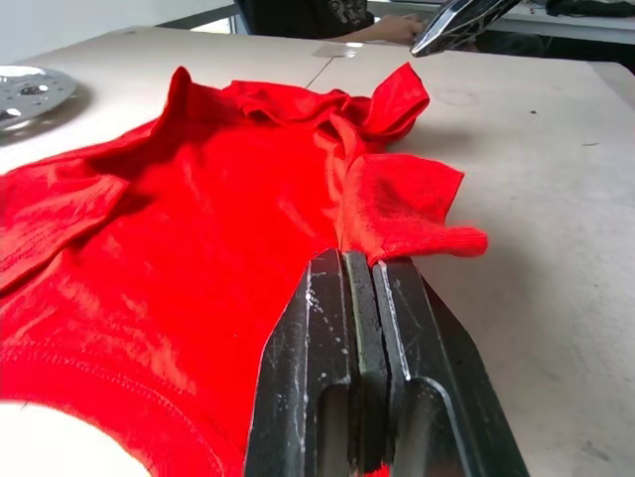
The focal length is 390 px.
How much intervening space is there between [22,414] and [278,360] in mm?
142

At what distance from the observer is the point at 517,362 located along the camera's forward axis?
153mm

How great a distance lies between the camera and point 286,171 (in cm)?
27.7

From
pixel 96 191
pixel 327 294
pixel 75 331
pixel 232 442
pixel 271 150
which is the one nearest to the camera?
pixel 327 294

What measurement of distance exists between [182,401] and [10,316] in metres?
0.098

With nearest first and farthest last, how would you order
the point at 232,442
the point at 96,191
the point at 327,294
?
1. the point at 327,294
2. the point at 232,442
3. the point at 96,191

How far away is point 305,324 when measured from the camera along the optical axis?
0.063 m

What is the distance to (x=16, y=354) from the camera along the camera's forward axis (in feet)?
0.525

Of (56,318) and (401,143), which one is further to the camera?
(401,143)

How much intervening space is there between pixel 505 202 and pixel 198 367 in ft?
0.687

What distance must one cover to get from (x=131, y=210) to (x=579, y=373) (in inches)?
9.60

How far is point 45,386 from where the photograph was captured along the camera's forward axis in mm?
150

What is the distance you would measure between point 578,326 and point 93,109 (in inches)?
15.98

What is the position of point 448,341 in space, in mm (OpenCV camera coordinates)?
(21, 17, 62)

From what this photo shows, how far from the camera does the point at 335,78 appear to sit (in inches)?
18.71

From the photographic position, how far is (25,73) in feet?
1.405

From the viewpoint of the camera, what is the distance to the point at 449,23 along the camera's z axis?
0.200m

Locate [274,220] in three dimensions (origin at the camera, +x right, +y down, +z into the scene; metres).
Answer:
(-0.026, -0.010, 0.231)

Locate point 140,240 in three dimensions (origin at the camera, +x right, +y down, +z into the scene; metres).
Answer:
(-0.099, 0.002, 0.216)

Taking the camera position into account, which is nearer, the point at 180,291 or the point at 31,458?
the point at 31,458

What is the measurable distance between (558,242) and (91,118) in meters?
0.371

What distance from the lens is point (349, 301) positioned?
0.224 ft

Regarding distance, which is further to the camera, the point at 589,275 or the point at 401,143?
the point at 401,143
